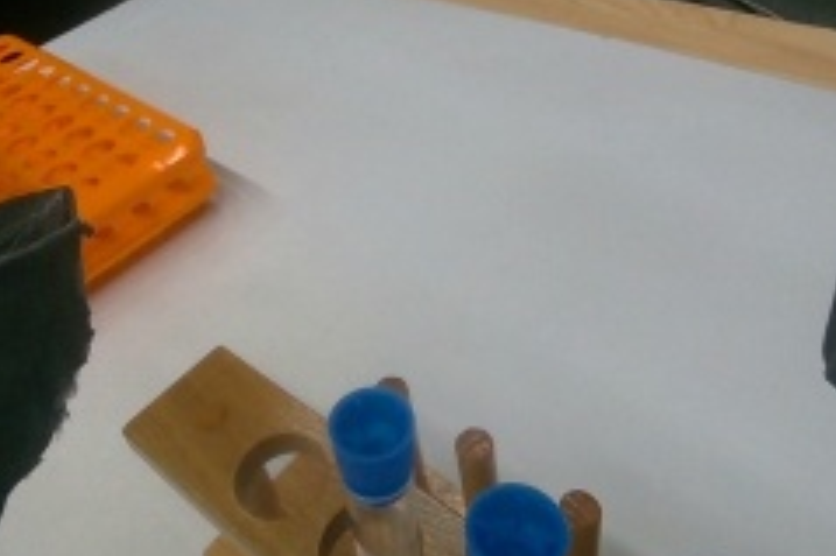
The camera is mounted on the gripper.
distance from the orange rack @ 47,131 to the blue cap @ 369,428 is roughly 33.0 cm
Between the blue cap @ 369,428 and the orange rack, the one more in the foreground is the blue cap.
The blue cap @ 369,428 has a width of 1.5 cm.
